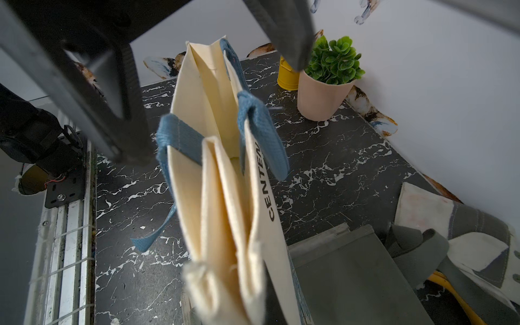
Query: How far should the end effector advance along its axis to be level with the potted plant at column 326, row 93?
Result: 37.9 centimeters
Query: The gripper should point straight at the potted plant at column 326, row 93. How far must it move in each in-plane direction?
Result: right by 16.5 centimeters; up by 3.9 centimeters
